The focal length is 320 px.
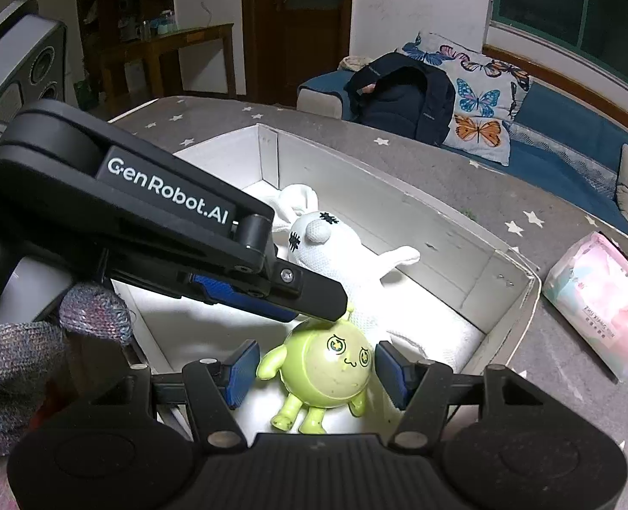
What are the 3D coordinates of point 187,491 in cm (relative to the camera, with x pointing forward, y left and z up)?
(3.8, 2.1, -3.8)

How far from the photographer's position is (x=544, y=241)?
290 mm

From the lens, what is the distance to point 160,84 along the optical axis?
1666mm

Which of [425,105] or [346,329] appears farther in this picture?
[425,105]

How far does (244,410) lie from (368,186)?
17.6 cm

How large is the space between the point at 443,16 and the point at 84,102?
164.68 inches

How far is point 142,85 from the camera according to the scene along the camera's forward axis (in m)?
3.17

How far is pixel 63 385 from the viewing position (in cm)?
16.6

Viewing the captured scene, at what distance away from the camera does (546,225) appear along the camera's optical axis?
1.030 feet

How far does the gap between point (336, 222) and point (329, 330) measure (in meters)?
0.10

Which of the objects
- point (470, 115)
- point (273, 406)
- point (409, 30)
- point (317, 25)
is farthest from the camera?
point (317, 25)

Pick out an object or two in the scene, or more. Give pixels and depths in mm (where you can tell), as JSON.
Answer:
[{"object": "green toy", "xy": [326, 369], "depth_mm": 125}, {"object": "box", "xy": [511, 311]}]

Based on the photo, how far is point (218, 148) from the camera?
0.919 feet

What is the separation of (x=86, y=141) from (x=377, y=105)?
4.024ft

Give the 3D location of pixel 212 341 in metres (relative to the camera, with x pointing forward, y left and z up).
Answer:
(0.203, 0.069, -0.059)

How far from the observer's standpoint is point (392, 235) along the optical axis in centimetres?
23.5

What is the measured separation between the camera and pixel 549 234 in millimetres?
300

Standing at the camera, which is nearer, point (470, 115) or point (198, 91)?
point (470, 115)
